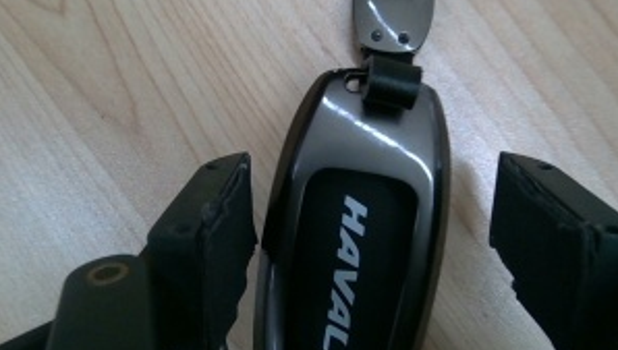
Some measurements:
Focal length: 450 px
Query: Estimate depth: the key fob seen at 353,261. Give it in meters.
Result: The distance between the lens and the key fob seen at 353,261 is 0.100 m.
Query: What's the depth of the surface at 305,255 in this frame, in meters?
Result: The depth of the surface at 305,255 is 0.101 m.
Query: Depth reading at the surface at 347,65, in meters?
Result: The depth of the surface at 347,65 is 0.119 m.
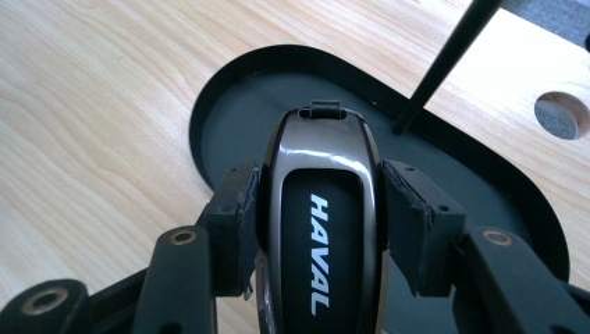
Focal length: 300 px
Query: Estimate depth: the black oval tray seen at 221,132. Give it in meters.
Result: The distance between the lens and the black oval tray seen at 221,132 is 0.269 m.
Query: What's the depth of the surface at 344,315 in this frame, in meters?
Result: The depth of the surface at 344,315 is 0.084 m.
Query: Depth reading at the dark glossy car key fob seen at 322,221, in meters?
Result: The depth of the dark glossy car key fob seen at 322,221 is 0.088 m.
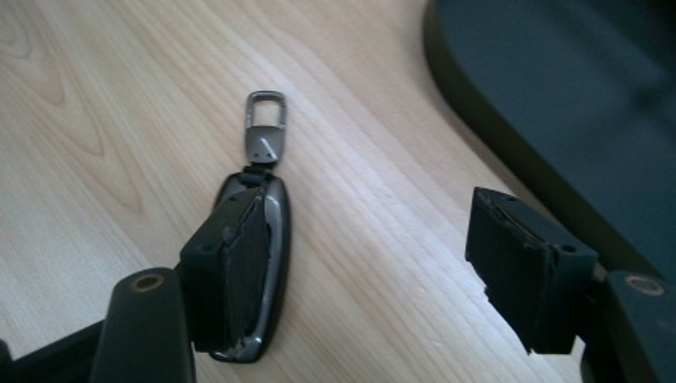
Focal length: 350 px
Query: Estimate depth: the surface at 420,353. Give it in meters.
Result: The distance between the lens and the surface at 420,353 is 0.171 m.
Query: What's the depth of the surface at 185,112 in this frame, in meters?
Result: The depth of the surface at 185,112 is 0.193 m.
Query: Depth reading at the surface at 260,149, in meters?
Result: The depth of the surface at 260,149 is 0.181 m.
